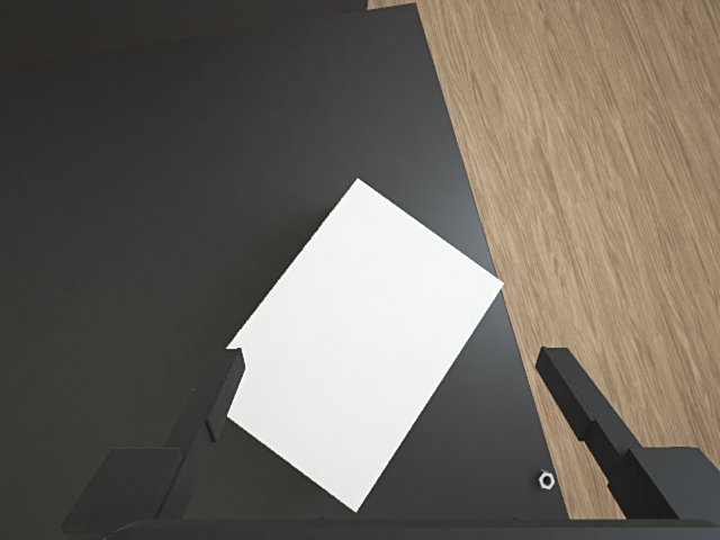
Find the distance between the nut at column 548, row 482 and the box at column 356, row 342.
approx. 22.8 cm
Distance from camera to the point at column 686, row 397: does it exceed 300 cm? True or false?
false
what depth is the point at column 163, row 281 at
approx. 31.7 cm
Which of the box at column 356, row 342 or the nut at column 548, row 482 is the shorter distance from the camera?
the box
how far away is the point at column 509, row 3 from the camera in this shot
approx. 131.7 cm
